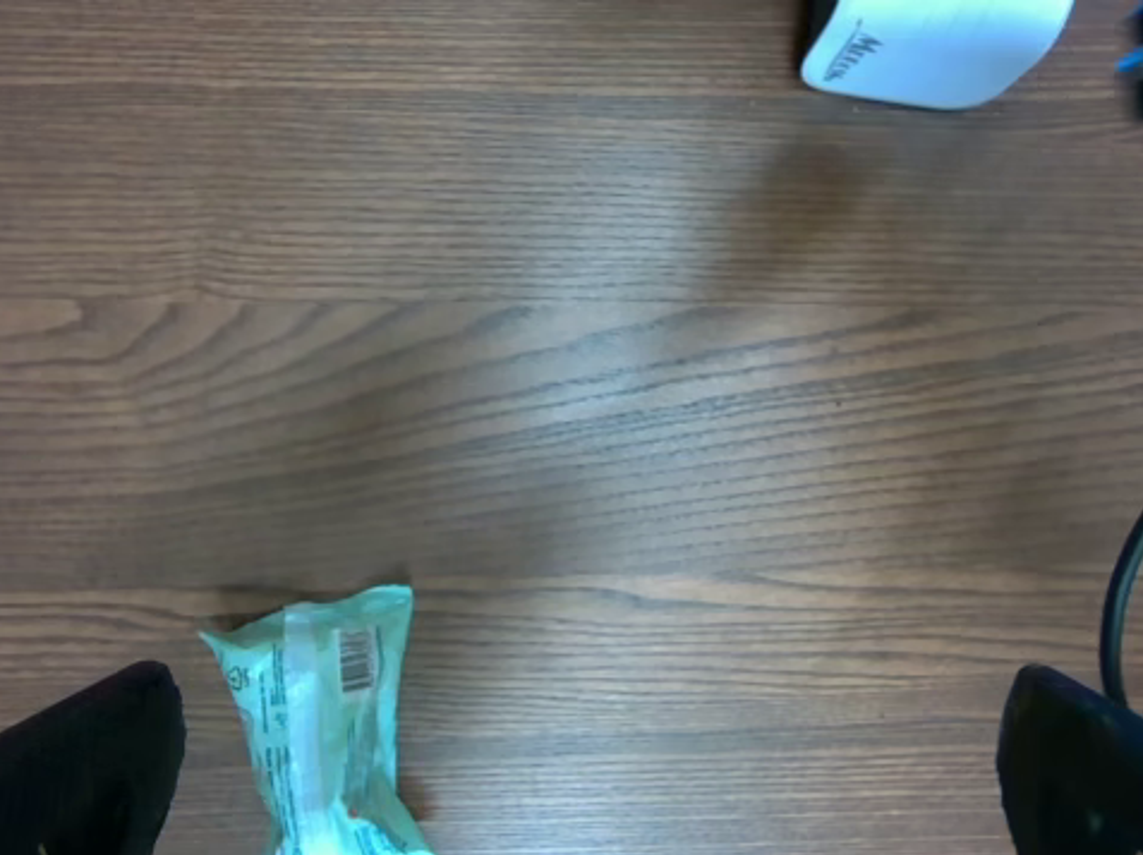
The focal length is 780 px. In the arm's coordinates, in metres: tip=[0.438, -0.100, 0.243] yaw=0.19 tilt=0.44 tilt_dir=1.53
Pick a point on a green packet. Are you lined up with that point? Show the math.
Green packet: at (307, 659)
Going straight down, the gripper lands at: (517, 494)
Offset right in the image ≈ -0.084 m
Offset up in the image ≈ -0.062 m
Image right, in the arm's axes = (cos(yaw), sin(yaw)) = (cos(0.19), sin(0.19)) = (0.982, 0.189)
Image up, in the arm's axes = (-sin(yaw), cos(yaw)) = (-0.189, 0.982)
Move = offset right · image right + offset up · image up = -0.084 · (0.982, 0.189) + (-0.062) · (-0.189, 0.982) = (-0.071, -0.077) m
New position = tip + move = (0.438, -0.100) + (-0.071, -0.077) = (0.367, -0.177) m
Length of the move = √((-0.071)² + (-0.077)²) = 0.105 m
Lined up (within 0.02 m)? 0.105 ≥ 0.02, so no
